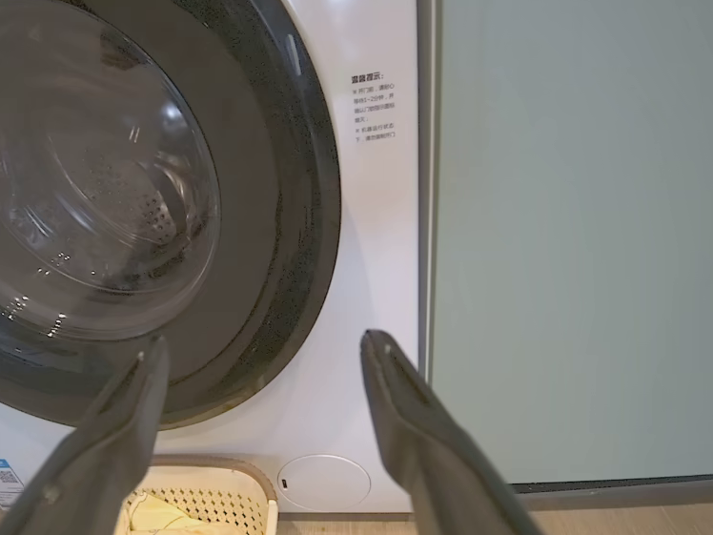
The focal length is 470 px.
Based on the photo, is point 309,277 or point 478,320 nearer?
point 309,277

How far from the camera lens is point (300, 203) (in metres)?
0.33

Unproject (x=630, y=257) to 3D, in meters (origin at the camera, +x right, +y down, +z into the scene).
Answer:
(0.218, -0.007, 0.421)

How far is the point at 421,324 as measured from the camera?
17.29 inches

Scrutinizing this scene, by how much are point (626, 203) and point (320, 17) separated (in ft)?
0.88

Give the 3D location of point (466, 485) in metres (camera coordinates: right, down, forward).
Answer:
(0.015, 0.031, 0.069)

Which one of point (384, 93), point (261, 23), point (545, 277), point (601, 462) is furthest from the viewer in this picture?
point (601, 462)

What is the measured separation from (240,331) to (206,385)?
0.07 meters

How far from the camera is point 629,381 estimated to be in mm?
488

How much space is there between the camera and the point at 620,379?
48.6 centimetres

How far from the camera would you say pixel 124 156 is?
367 millimetres

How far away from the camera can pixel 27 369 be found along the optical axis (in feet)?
1.35

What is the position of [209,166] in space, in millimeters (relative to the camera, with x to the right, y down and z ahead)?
(-114, -78, 351)

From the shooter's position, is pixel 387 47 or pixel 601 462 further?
pixel 601 462

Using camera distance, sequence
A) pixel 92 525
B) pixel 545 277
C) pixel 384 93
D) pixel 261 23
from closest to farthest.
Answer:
pixel 92 525 → pixel 261 23 → pixel 384 93 → pixel 545 277

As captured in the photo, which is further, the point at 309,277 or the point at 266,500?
the point at 266,500

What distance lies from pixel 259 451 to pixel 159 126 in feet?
1.20

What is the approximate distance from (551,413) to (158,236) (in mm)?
423

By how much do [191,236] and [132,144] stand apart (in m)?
0.09

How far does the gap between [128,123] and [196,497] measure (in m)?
0.43

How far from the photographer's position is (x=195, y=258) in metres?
0.41

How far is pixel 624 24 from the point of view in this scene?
335 mm

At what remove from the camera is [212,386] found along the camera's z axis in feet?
1.36
